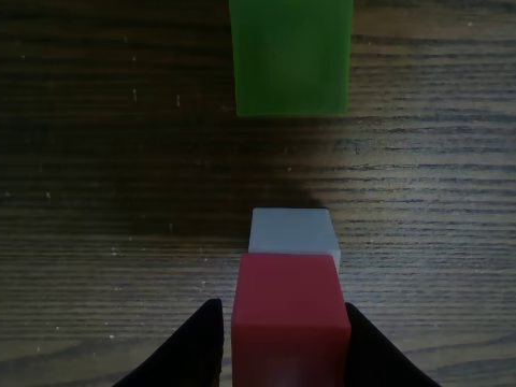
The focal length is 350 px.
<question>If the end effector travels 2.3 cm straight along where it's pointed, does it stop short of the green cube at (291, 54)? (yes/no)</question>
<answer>no</answer>
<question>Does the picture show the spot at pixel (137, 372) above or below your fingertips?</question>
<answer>The spot at pixel (137, 372) appears below the fingertips in the picture.</answer>
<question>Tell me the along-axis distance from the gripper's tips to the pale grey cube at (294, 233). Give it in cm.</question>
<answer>Approximately 1.9 cm.</answer>
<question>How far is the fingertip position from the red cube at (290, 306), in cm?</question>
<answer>Something like 2.1 cm.</answer>
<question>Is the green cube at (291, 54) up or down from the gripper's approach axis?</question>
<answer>Move up.</answer>
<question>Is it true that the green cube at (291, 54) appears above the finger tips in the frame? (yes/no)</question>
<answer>Yes.</answer>
